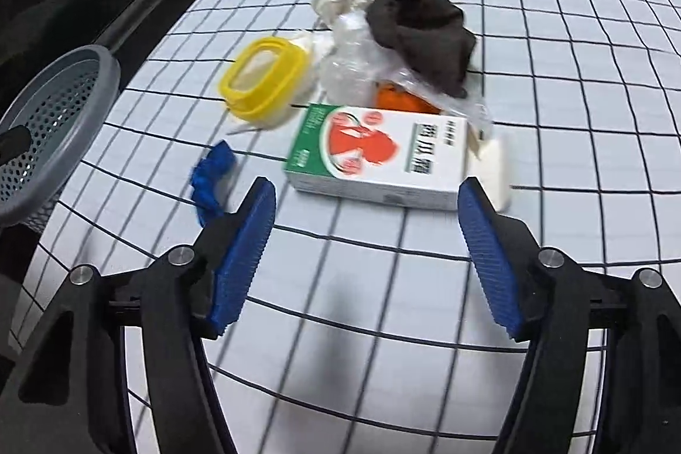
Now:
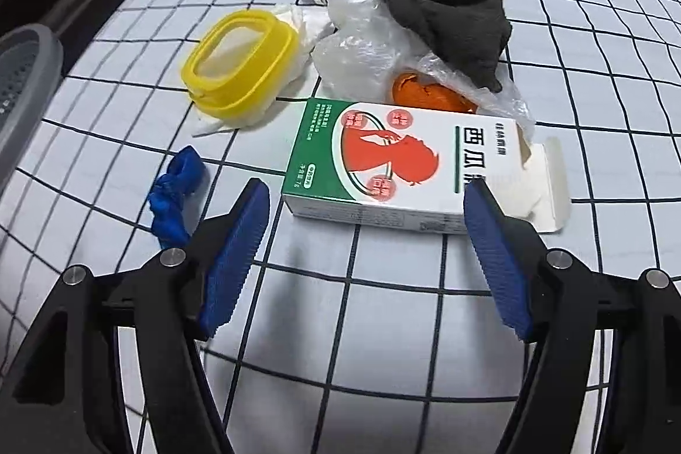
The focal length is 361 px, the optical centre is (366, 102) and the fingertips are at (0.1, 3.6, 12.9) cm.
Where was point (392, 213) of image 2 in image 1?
[360, 186]
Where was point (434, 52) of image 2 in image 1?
[407, 67]
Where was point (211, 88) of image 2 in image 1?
[239, 98]
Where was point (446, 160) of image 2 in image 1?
[402, 148]
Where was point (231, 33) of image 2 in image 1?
[257, 55]
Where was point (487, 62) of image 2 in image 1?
[447, 74]
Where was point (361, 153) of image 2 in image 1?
[341, 143]
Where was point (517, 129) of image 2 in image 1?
[466, 126]
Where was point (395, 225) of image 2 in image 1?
[366, 197]
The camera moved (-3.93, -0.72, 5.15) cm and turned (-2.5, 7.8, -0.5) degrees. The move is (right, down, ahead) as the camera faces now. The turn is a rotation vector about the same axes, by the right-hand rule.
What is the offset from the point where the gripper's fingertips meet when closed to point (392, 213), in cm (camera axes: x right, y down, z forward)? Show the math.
Match in image 1: (360, 186)
Lens distortion: small
Corrected for the turn = (360, 186) rotated by (2.5, -7.8, 0.5) degrees = (310, 170)
Shift in x = 310 − 392 = -82 px
Pixels from centre = 310 − 366 = -56 px
Depth = (focal length × move right − pixels from centre × move ahead) ÷ shift = (361 × (-3.93) − (-56) × 5.15) ÷ (-82) = (-1418.73 − (-288.4)) ÷ (-82) = -1130.33 ÷ (-82) = 13.8 cm
Right of the camera ≈ 1.0 cm
Down from the camera ≈ 4.4 cm
Offset = (right, down, depth) − fingertips = (1.0, 4.4, 13.8) − (0.1, 3.6, 12.9) = (0.9, 0.8, 0.9) cm
Between the fingers? maybe
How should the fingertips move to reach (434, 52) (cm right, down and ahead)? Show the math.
Match in image 1: (407, 67)
Lens distortion: small
Corrected for the turn = (407, 67) rotated by (2.5, -7.8, 0.5) degrees = (358, 51)
Shift in x = 358 − 434 = -76 px
Pixels from centre = 358 − 366 = -8 px
Depth = (focal length × move right − pixels from centre × move ahead) ÷ shift = (361 × (-3.93) − (-8) × 5.15) ÷ (-76) = (-1418.73 − (-41.2)) ÷ (-76) = -1377.53 ÷ (-76) = 18.1 cm
Right of the camera = (x − centre x) × depth ÷ focal length = (434 − 366) × 18.1 ÷ 361 = 3.4 cm
Down from the camera = (y − centre y) × depth ÷ focal length = (52 − 102) × 18.1 ÷ 361 = -2.5 cm
Offset = (right, down, depth) − fingertips = (3.4, -2.5, 18.1) − (0.1, 3.6, 12.9) = (3.3, -6.1, 5.2) cm
Between the fingers? no
